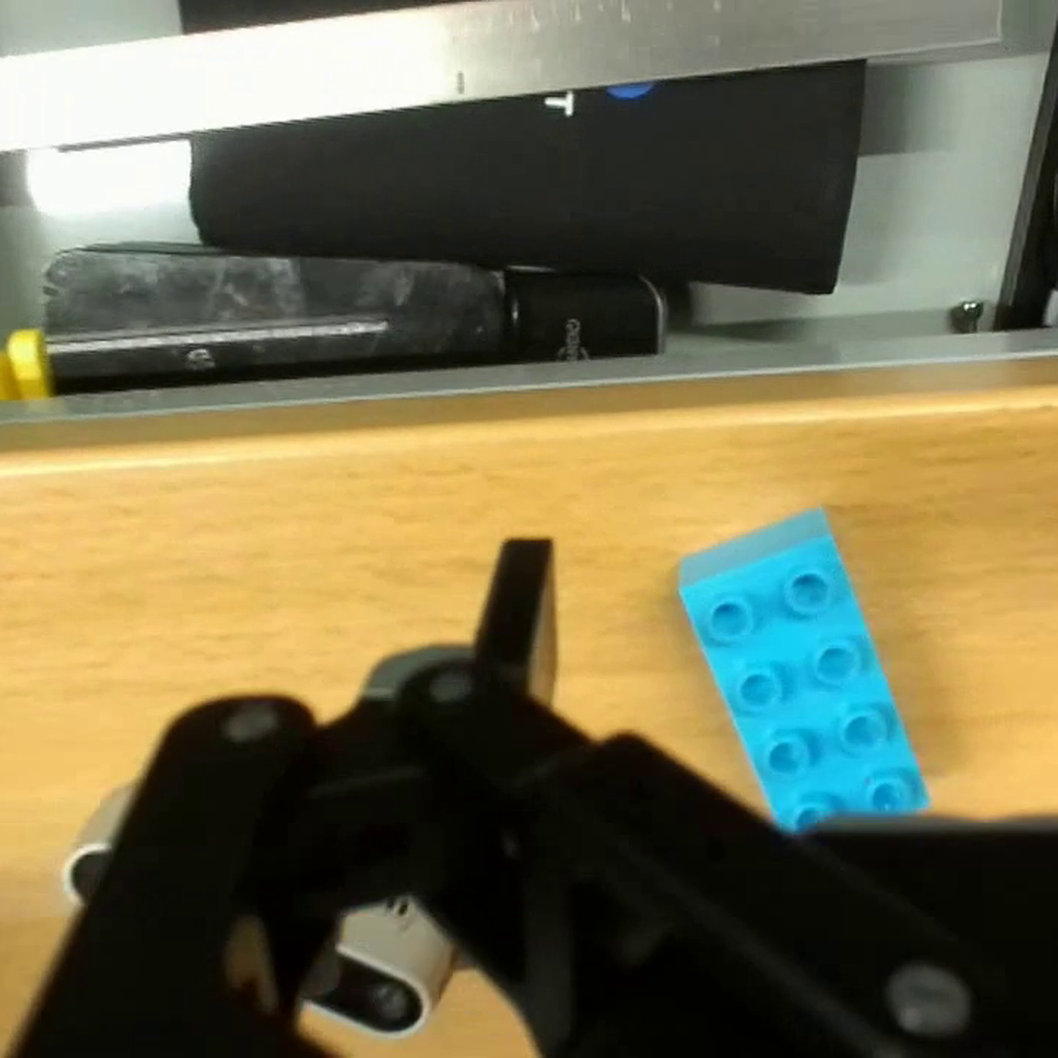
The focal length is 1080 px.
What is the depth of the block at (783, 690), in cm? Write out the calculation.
True size ≈ 3.2 cm
Edge pixels: (727, 712), (878, 655)
Size in pixels = √((878 - 727)² + (712 - 655)²) = 161 px
Depth = focal length × true size / size in pixels = 1080 × 3.2 / 161 = 21.5 cm
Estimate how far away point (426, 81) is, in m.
0.312
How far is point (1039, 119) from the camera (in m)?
0.354
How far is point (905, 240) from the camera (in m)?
0.366
